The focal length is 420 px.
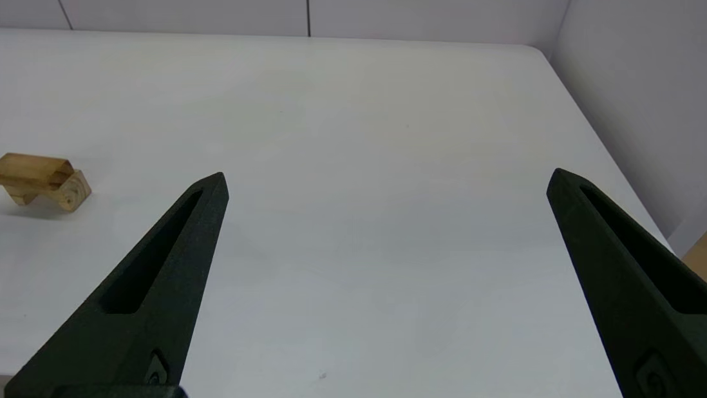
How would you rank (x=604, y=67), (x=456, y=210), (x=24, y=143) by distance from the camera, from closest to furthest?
(x=456, y=210) → (x=24, y=143) → (x=604, y=67)

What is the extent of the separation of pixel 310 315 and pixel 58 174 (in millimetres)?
252

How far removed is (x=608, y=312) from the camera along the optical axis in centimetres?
9.1

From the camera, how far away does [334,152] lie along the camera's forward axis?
44.9cm

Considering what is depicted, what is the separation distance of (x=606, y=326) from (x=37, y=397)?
0.107 metres

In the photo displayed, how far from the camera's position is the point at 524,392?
26.5cm

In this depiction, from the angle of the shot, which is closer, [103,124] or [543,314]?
[543,314]

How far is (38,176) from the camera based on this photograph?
1.123ft

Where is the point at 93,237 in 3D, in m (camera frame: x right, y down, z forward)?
(-0.224, 0.033, 0.353)

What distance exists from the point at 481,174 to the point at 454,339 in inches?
7.57

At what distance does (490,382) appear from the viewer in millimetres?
269

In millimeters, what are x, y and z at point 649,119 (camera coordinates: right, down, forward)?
(317, -85, 446)

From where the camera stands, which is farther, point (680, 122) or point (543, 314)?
point (680, 122)

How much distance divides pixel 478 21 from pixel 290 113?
349mm

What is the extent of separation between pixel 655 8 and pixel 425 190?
0.323m

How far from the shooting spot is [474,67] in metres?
0.611

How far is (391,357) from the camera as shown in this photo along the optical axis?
0.918 ft

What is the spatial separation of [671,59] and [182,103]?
54.6 centimetres

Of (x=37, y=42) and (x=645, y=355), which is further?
(x=37, y=42)

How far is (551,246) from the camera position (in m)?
0.356

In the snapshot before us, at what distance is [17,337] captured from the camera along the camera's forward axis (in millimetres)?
284

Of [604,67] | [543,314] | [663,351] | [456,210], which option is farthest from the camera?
[604,67]

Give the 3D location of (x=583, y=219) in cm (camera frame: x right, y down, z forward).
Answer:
(5.6, 0.5, 10.2)
